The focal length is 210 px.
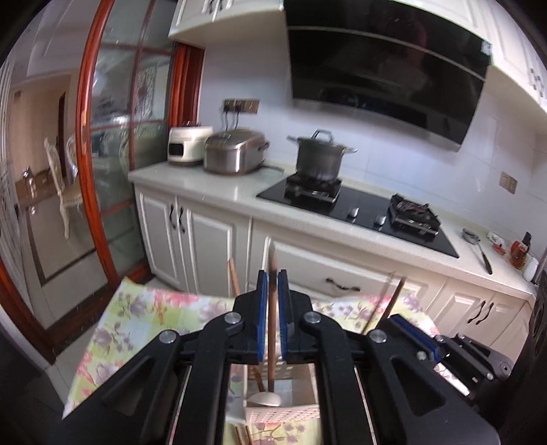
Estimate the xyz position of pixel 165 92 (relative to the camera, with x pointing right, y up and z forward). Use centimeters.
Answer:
(-74.0, 91.7, 111.1)

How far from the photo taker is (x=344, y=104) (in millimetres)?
848

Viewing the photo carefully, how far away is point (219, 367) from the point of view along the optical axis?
54 mm

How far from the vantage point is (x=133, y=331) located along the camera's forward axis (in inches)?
12.53

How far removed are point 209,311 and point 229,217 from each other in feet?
1.41

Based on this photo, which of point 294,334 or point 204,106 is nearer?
point 294,334

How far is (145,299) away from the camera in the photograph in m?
0.40

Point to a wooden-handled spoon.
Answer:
(271,318)

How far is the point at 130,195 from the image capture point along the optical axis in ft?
3.84

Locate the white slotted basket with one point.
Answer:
(283, 415)

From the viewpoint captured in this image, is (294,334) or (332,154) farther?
(332,154)

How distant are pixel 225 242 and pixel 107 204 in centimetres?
85.6

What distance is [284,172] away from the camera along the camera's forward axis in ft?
3.65

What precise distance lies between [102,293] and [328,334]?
5.614 ft

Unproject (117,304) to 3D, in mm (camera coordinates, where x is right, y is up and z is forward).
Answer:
(-355, -180, 363)

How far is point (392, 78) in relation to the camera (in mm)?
630

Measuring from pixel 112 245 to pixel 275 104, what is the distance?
135.7 centimetres

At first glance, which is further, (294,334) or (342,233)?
(342,233)

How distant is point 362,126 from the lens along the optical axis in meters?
0.95
